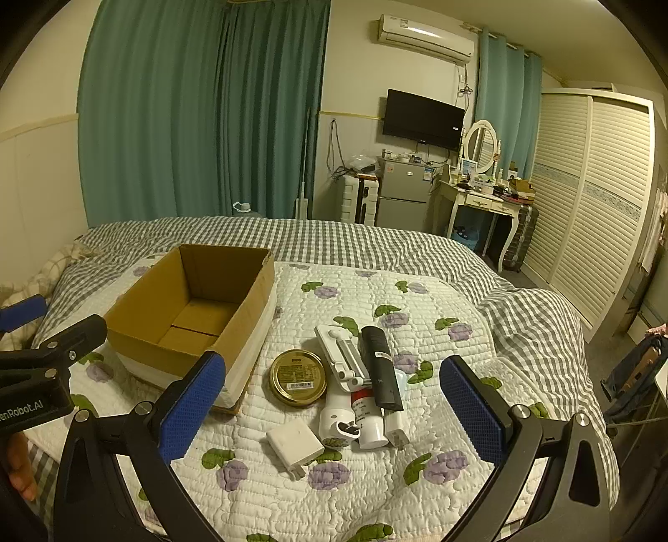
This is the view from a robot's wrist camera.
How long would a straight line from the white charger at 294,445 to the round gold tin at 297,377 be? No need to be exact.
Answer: 9 cm
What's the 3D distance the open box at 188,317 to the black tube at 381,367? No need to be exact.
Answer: 33 cm
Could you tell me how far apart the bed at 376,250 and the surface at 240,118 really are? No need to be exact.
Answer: 202 cm
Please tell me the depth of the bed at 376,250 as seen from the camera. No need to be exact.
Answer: 67 cm
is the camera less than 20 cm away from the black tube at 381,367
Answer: No
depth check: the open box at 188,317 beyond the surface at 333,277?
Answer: No
